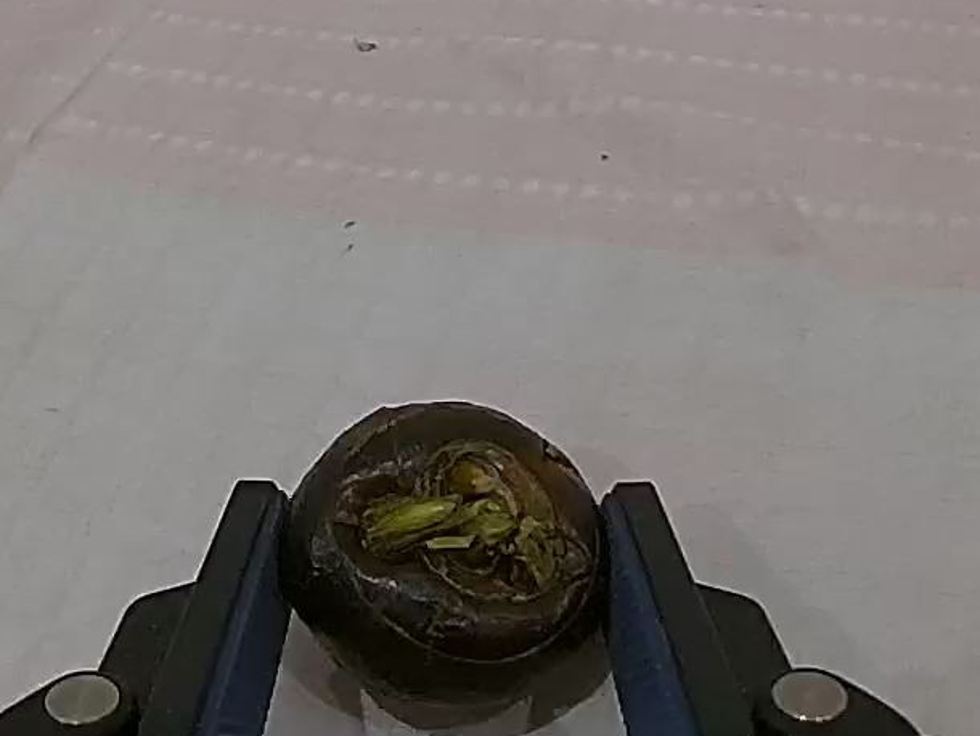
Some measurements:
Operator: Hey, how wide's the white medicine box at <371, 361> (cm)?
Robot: The camera can't see the white medicine box from here.
Operator: Point to the dark brown round fruit.
Robot: <444, 566>
